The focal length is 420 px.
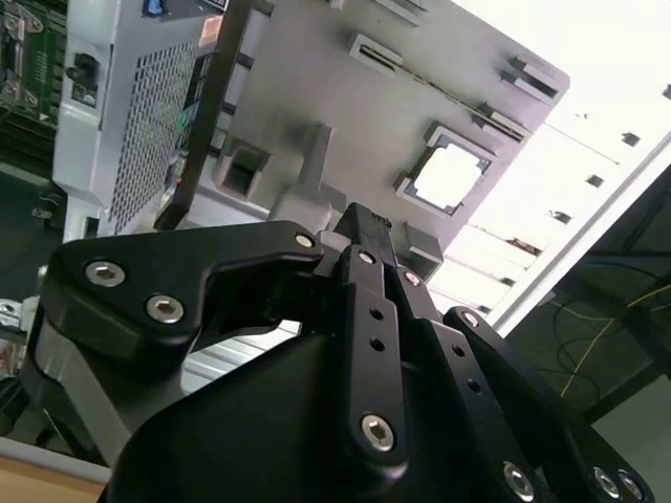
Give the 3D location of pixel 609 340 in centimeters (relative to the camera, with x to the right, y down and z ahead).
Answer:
(100.3, 33.4, 149.4)

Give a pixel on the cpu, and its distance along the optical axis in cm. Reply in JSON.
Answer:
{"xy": [449, 174], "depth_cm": 33.1}

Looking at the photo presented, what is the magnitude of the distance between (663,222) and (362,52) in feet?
4.383

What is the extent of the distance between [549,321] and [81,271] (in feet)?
5.333

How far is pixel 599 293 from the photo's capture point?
4.486 feet

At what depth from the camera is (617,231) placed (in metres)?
1.219

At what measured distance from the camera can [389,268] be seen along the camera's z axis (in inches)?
5.35

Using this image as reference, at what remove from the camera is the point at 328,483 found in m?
0.062

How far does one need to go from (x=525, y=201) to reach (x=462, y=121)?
0.099m

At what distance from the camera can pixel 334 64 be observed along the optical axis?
12.04 inches

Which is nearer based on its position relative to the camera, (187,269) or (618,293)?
(187,269)

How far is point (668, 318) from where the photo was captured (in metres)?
1.417

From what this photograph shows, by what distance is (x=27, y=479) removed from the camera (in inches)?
33.27

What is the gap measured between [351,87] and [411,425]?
0.925 ft

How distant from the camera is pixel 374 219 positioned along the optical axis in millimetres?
162

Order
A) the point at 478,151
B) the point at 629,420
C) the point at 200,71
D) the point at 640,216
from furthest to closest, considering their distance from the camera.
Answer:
the point at 629,420
the point at 640,216
the point at 478,151
the point at 200,71

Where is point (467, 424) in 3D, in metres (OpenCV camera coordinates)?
(0.024, 0.032, 0.074)

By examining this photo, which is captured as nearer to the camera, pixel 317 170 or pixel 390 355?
pixel 390 355
